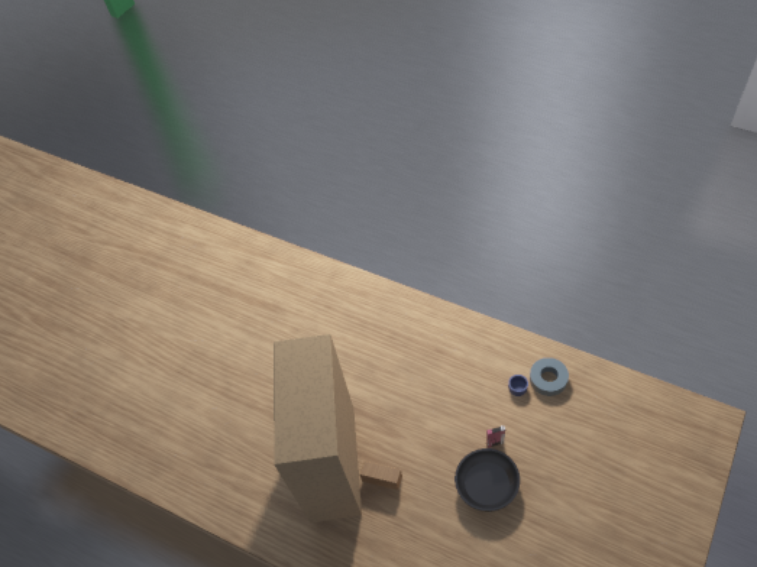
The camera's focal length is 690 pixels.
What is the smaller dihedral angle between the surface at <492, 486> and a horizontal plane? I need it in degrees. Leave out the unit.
0

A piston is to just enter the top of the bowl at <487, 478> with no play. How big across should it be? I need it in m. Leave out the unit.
0.099

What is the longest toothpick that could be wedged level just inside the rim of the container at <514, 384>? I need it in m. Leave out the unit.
0.030

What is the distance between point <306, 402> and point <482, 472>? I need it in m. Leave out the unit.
0.347

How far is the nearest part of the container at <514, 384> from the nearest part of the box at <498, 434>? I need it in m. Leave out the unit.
0.087

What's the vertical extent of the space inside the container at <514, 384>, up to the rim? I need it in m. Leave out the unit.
0.016

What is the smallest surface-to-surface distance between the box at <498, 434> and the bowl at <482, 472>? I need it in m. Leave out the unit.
0.012

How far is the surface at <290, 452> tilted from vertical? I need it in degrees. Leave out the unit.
90

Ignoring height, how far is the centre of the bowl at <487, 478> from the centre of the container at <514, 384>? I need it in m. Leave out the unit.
0.191

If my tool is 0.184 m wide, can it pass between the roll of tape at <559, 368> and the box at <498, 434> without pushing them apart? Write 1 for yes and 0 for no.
0

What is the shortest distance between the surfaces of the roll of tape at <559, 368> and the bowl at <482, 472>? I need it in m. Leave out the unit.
0.143

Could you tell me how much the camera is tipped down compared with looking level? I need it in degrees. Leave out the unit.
52

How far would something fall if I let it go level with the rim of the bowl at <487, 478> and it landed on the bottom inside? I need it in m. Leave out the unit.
0.020

